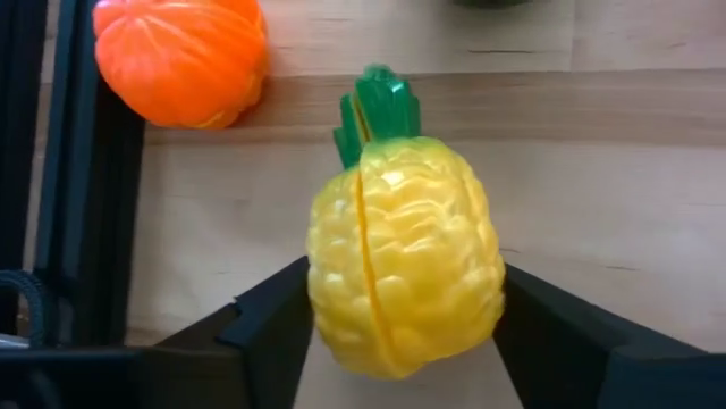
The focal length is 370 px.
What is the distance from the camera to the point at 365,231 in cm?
8.3

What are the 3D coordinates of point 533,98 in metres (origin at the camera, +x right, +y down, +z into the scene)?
(0.052, -0.034, 0.114)

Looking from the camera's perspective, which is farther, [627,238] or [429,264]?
[627,238]

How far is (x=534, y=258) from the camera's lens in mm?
111

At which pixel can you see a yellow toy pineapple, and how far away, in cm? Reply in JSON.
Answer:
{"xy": [405, 270], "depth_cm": 7.8}

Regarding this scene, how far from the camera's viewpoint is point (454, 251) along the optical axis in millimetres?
79

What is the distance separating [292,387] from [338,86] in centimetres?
9.5

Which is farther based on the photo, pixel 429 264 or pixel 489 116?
pixel 489 116

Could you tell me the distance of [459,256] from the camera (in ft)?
0.26

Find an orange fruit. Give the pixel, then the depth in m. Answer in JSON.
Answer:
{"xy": [182, 57], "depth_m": 0.100}

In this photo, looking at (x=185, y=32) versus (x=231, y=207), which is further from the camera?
(x=231, y=207)

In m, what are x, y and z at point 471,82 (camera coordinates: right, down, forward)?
(0.034, -0.041, 0.118)

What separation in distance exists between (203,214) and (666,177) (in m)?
0.15

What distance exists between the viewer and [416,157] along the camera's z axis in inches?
3.49

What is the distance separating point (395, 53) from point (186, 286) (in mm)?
114

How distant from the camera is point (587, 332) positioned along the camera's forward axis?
6.3cm

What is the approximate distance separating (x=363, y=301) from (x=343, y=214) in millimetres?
20

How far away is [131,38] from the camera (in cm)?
9.9

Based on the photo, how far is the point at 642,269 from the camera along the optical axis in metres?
0.10
